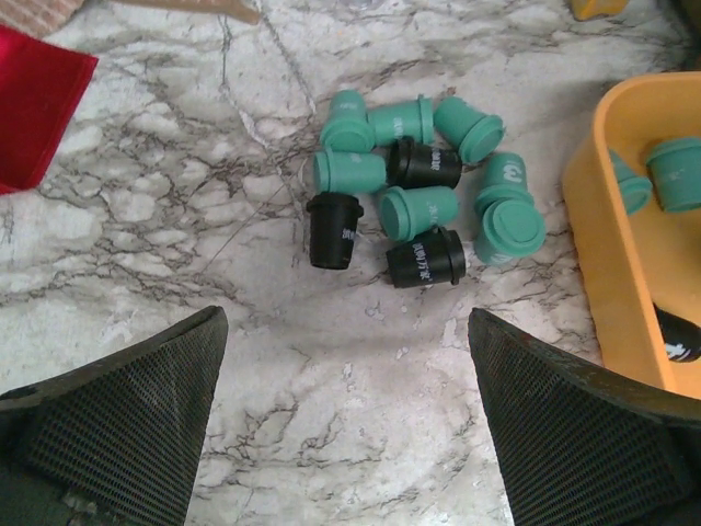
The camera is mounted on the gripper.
Operator: Depth reading at the surface at <559, 205> (inches)? Number only.
Robot: 11.6
Operator: depth from camera for the surface at <382, 243>
I need it in inches. Number only.
Robot: 11.1
Operator: How far do you reckon the surface at <559, 205> is from the surface at <338, 141> (inches)? Number only.
Robot: 6.2
Operator: Range to the surface at <303, 377> (inches)? Number only.
Robot: 9.9
Operator: From the camera, how far is the surface at <644, 252> (inches)? Number only.
Robot: 11.1
